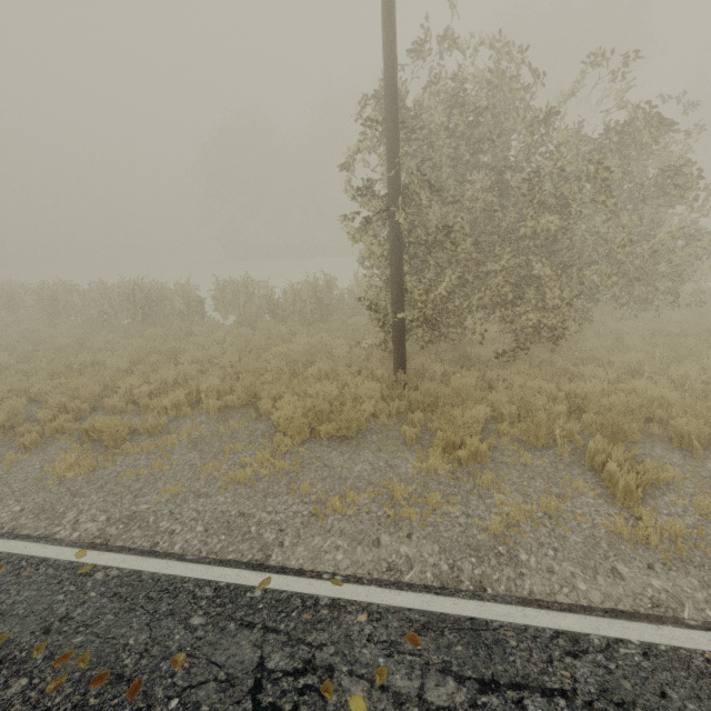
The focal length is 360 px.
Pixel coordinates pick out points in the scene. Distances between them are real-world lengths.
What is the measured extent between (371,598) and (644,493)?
3.85 metres

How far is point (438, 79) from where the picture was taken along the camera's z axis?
24.7 ft

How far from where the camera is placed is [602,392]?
6.64 m

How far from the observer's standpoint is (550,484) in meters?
4.91

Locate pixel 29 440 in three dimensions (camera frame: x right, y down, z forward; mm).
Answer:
(-6127, 1597, 6680)

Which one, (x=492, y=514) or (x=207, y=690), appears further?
(x=492, y=514)

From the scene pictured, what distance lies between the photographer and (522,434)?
593 centimetres

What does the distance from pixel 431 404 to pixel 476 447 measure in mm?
1746

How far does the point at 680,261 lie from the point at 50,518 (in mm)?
13420

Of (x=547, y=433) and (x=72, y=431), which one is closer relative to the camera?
(x=547, y=433)

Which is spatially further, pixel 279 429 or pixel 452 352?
pixel 452 352

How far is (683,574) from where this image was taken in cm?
363

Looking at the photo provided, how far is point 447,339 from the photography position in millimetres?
8781

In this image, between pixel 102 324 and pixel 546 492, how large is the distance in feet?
53.1

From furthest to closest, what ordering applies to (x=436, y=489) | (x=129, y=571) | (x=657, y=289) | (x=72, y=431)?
(x=657, y=289) → (x=72, y=431) → (x=436, y=489) → (x=129, y=571)

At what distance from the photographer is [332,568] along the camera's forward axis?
12.9 ft

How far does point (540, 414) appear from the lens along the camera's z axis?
5.57m

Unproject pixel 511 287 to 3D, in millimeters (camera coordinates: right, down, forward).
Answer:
(3228, -1413, 7352)

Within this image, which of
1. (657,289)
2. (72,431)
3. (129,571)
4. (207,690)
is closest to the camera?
(207,690)

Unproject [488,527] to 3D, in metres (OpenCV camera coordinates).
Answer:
(1.59, 2.06, 4.27)

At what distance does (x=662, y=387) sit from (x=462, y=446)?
444cm

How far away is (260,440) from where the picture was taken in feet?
21.2
